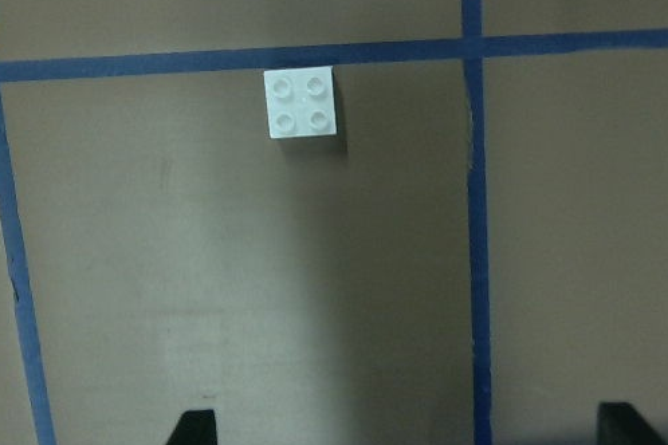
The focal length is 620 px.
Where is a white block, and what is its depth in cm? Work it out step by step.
Location: (301, 99)
Edges: (297, 68), (302, 136)
Span in pixels = √((302 - 297)² + (136 - 68)²) = 68 px
Actual span ≈ 3.2 cm
Distance from the camera = focal length × actual span / span in pixels = 620 × 3.2 / 68 = 29.2 cm
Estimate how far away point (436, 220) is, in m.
0.327
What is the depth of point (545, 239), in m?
0.330
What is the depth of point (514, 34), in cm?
30.9
